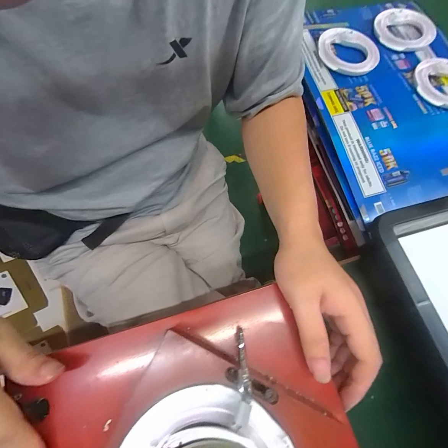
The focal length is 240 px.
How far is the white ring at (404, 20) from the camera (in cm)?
56.3
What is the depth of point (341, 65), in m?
0.529
